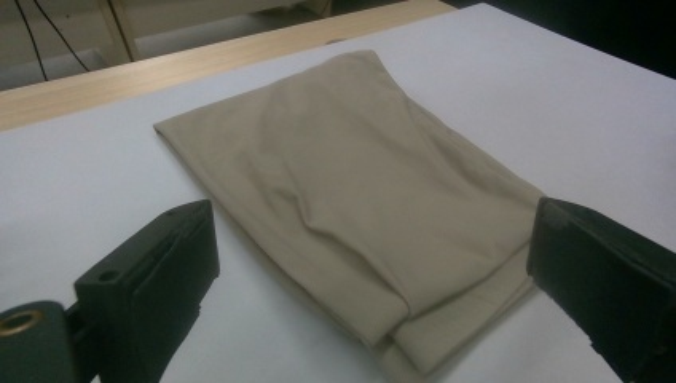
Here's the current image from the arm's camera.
distance from the cloth at x=351, y=158 to point x=67, y=211:
0.178 m
the cloth at x=351, y=158 depth beyond point x=402, y=221:
0.036 m
Euclidean point x=136, y=123–point x=396, y=169:
0.199 m
point x=640, y=149 depth value:
0.292 m
direct distance point x=640, y=149–point x=378, y=75:
0.231 m
depth of point x=67, y=211:
0.206 m
